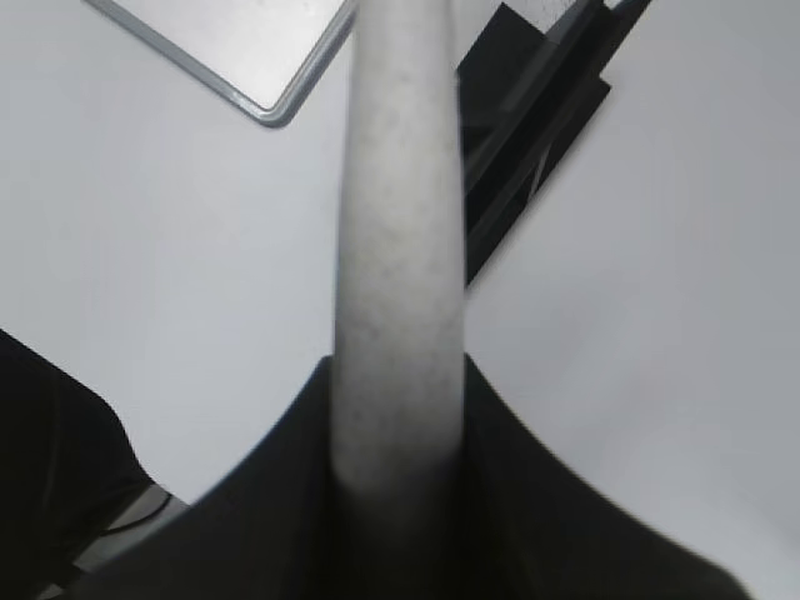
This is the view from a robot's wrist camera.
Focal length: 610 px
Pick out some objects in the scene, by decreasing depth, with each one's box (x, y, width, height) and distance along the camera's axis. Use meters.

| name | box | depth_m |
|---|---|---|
| silver metal frame | [85, 0, 271, 128] | 0.343 |
| black plastic stand | [459, 0, 191, 281] | 0.233 |

